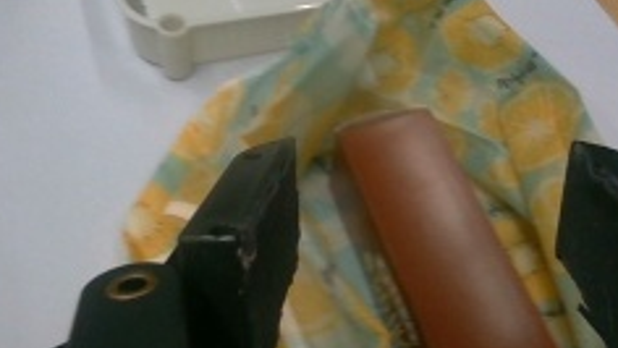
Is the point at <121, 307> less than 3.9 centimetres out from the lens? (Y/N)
N
